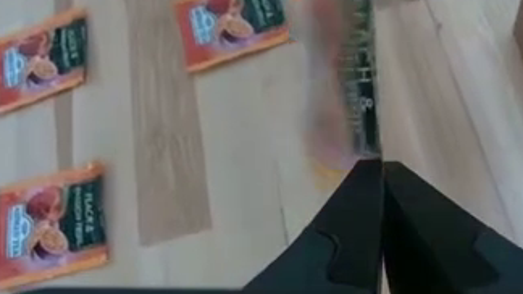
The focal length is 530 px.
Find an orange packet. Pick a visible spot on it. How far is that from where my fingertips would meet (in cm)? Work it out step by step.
Where the fingertips would meet: pixel (380, 179), depth: about 10.9 cm
Orange packet: pixel (49, 222), depth: about 32.7 cm
Ahead = object depth - fingertip depth = 32.7 - 10.9 = 21.8 cm
Right of the fingertips: about -18.6 cm
Down from the fingertips: about 6.4 cm
Straight-line distance = sqrt(ahead^2 + right^2 + down^2) = sqrt(21.8^2 + (-18.6)^2 + 6.4^2) = 29.4 cm
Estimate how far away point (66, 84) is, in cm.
36.9
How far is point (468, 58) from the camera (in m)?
0.326
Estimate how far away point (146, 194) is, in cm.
32.6
